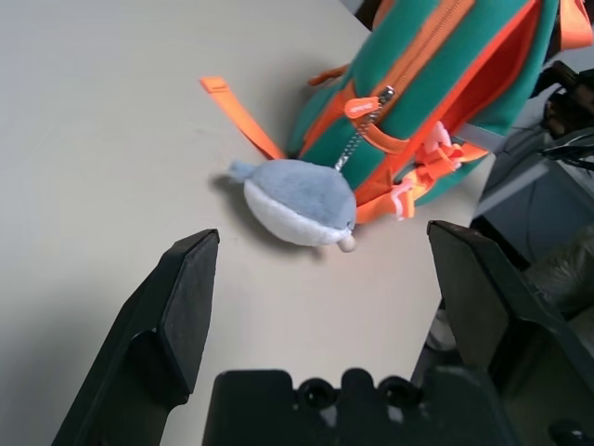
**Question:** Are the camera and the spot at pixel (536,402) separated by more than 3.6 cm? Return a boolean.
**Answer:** true

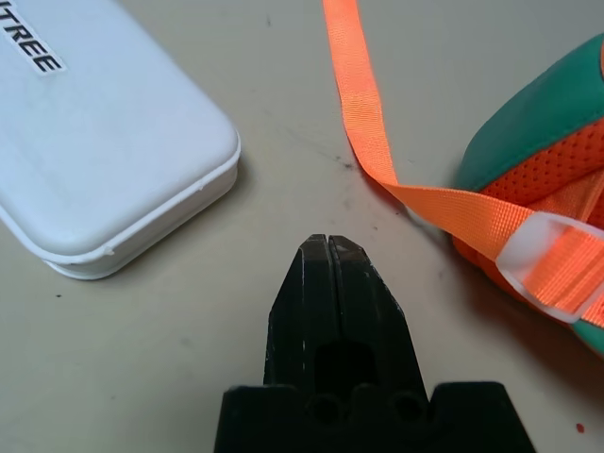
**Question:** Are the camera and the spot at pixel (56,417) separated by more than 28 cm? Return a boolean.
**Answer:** false

